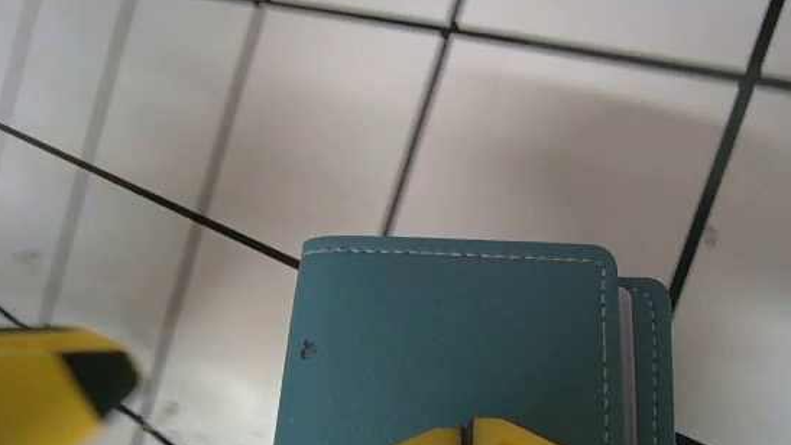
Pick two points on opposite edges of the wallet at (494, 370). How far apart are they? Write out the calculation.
True size ~ 7.8 cm
Edges: (286, 369), (672, 371)
Size in pixels = sqrt((672 - 286)**2 + (371 - 369)**2) = 386 px
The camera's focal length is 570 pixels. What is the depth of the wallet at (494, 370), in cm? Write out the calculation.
Distance from the camera = focal length * true size / size in pixels = 570 * 7.8 / 386 = 11.5 cm
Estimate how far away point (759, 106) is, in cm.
15.3
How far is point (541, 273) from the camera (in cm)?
11.2
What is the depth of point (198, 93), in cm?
26.4
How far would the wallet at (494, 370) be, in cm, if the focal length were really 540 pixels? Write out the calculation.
Distance from the camera = focal length * true size / size in pixels = 540 * 7.8 / 386 = 10.9 cm
